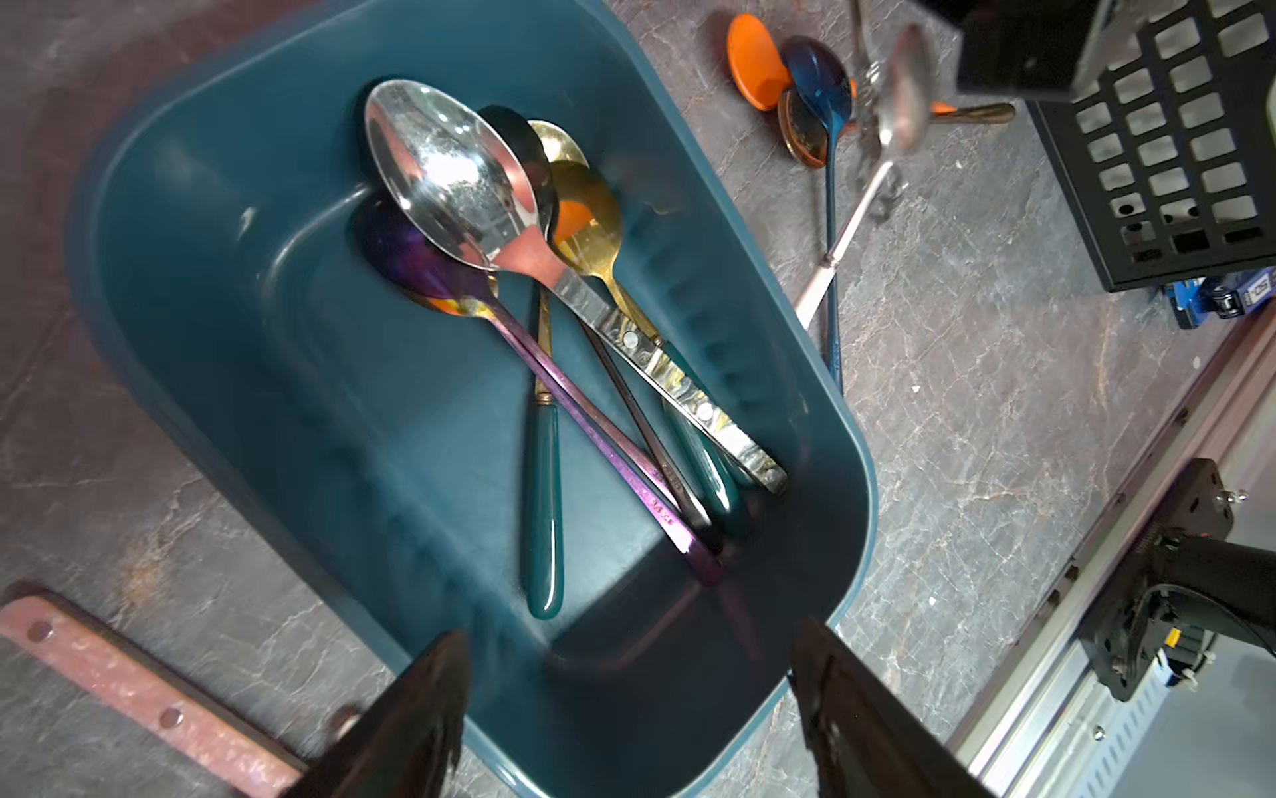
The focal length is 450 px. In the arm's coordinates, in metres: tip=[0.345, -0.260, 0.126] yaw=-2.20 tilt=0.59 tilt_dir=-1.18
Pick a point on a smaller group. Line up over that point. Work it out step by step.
Smaller group: pixel (818, 76)
Where the gripper would land: (555, 529)
Error right in the image: about 0.135 m
Error up in the image: about 0.210 m
Image right, in the arm's axes = (cos(yaw), sin(yaw)) = (cos(-2.20), sin(-2.20)) = (-0.589, -0.808)
Image up, in the arm's axes = (-sin(yaw), cos(yaw)) = (0.808, -0.589)
Move = error right * image right + error up * image up = 0.135 * (-0.589, -0.808) + 0.210 * (0.808, -0.589) = (0.090, -0.233) m
Goal = tip + move = (0.345, -0.260) + (0.090, -0.233) = (0.435, -0.493) m
Distance to move = sqrt(0.090^2 + (-0.233)^2) = 0.250 m
Lined up already (within 0.02 m)? 0.250 >= 0.02, so no
